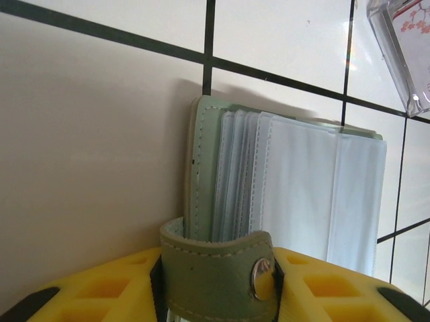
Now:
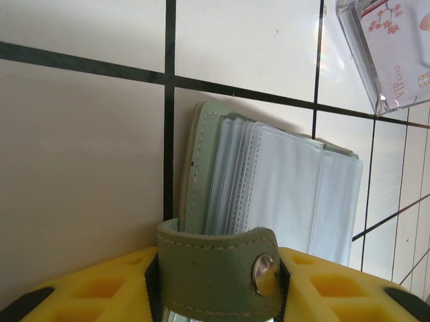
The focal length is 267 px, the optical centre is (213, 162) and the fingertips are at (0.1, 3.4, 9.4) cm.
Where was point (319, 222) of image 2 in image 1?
[339, 210]
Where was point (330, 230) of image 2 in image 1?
[352, 217]
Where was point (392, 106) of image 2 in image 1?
[425, 107]
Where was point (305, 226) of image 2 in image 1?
[323, 215]
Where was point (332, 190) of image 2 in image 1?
[352, 175]
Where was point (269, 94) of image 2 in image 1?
[300, 82]
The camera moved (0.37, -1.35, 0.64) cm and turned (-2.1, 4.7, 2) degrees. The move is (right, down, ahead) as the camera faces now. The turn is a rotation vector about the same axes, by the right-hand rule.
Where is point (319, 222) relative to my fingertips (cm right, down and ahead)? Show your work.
In image 1: (339, 210)
Lens distortion: small
Without the rotation = (339, 210) rotated by (2.1, -4.7, -2) degrees = (314, 195)
Shift in y = 195 - 222 = -27 px
Pixels from centre = 195 - 162 = 33 px
Depth = (focal length × move down - pixels from centre × move ahead) / shift = (267 × (-1.35) - 33 × 0.64) / (-27) = (-360.45 - 21.12) / (-27) = -381.57 / (-27) = 14.1 cm
Right of the camera = (x - centre x) × depth / focal length = (319 - 213) × 14.1 / 267 = 5.6 cm
Down from the camera = (y - centre y) × depth / focal length = (222 - 162) × 14.1 / 267 = 3.2 cm
Offset = (right, down, depth) - fingertips = (5.6, 3.2, 14.1) - (0.1, 3.4, 9.4) = (5.5, -0.2, 4.7) cm
Would closing now pinch that exact spot? no
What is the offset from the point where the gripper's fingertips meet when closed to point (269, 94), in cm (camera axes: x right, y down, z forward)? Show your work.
In image 1: (300, 82)
Lens distortion: small
Without the rotation = (300, 82) rotated by (2.1, -4.7, -2) degrees = (274, 71)
Shift in y = 71 - 94 = -23 px
Pixels from centre = 71 - 162 = -91 px
Depth = (focal length × move down - pixels from centre × move ahead) / shift = (267 × (-1.35) - (-91) × 0.64) / (-23) = (-360.45 - (-58.24)) / (-23) = -302.21 / (-23) = 13.1 cm
Right of the camera = (x - centre x) × depth / focal length = (269 - 213) × 13.1 / 267 = 2.7 cm
Down from the camera = (y - centre y) × depth / focal length = (94 - 162) × 13.1 / 267 = -3.3 cm
Offset = (right, down, depth) - fingertips = (2.7, -3.3, 13.1) - (0.1, 3.4, 9.4) = (2.6, -6.7, 3.7) cm
Would closing now pinch that exact spot? no
